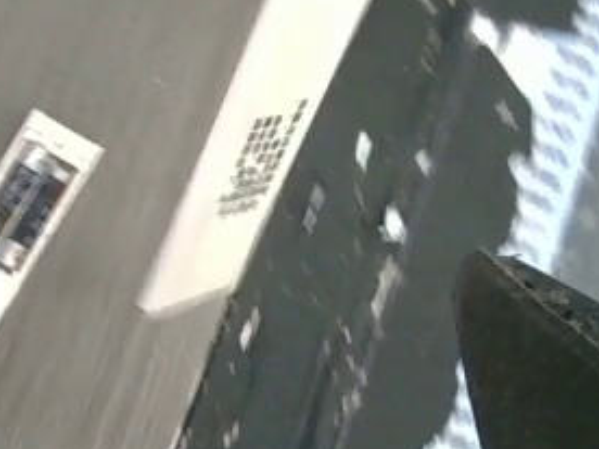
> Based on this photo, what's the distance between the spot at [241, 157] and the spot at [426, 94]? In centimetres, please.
25.1 cm.
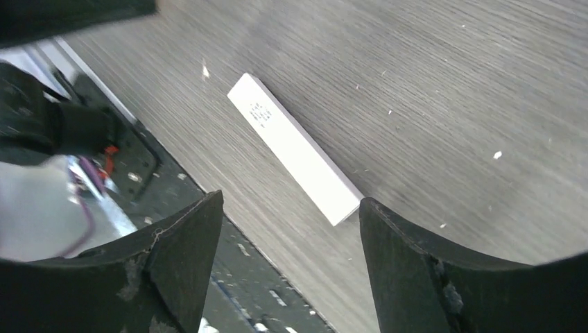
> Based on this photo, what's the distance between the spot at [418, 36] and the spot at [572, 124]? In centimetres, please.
11.7 cm.
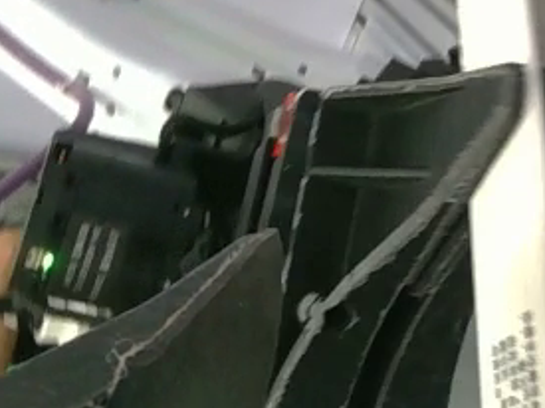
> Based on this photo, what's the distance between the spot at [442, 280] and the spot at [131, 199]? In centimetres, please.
13.3 cm.
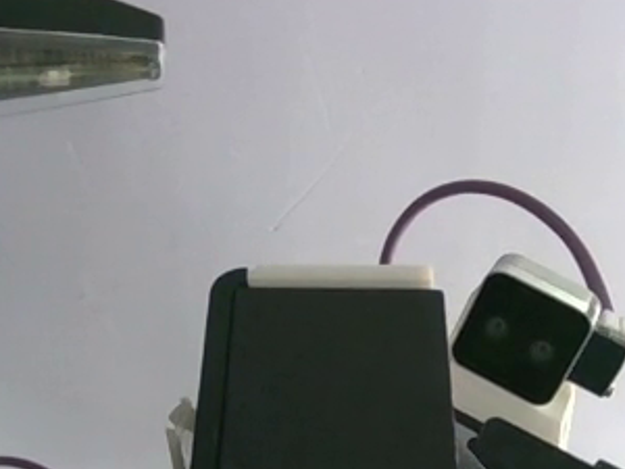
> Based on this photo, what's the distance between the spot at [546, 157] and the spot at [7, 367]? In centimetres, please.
54.4 cm.
